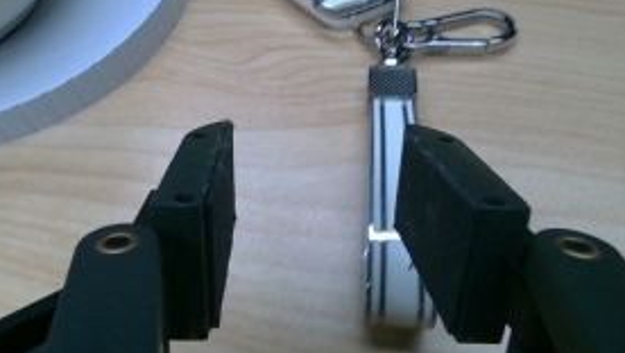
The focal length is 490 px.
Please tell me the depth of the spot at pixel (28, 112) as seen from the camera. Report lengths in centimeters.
roughly 16.7 cm
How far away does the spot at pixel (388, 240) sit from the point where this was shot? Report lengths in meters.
roughly 0.128 m
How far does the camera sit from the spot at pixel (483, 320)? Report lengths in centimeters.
roughly 8.0 cm
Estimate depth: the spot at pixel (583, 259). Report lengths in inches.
roughly 2.7 in
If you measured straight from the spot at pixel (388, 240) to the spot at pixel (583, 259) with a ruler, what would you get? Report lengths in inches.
roughly 2.4 in
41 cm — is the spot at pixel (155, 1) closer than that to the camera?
yes
